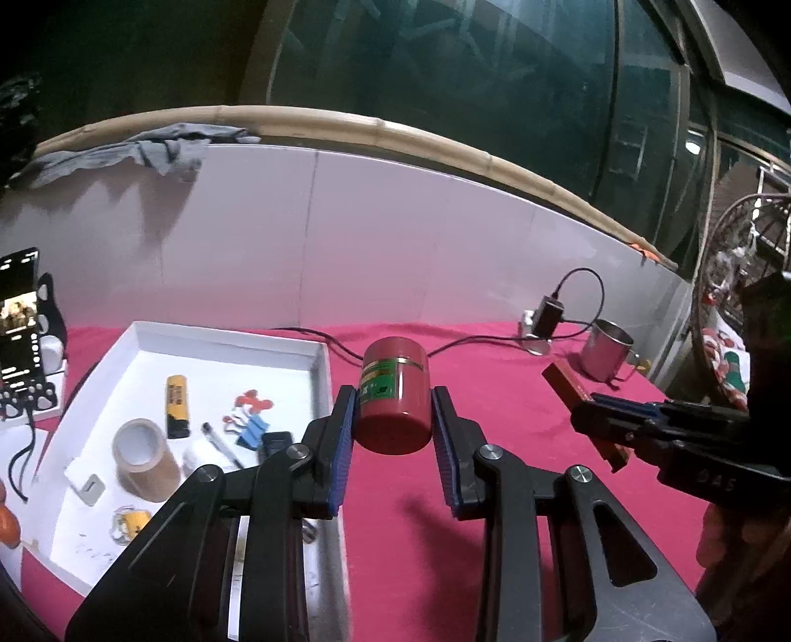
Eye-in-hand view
What distance is the steel mug near (608,346) from the camera at? Answer in a sentence. The distance from the camera to the steel mug near (608,346) is 428 millimetres.
I need the actual distance from the red canister near (394,424) to the white tray near (221,364), not the on-screen one. Answer in a sentence. The estimated distance from the white tray near (221,364) to the red canister near (394,424) is 298 millimetres.
How wide is the red canister near (394,424) from the gripper's point of view? Answer in a sentence. The breadth of the red canister near (394,424) is about 25 millimetres.
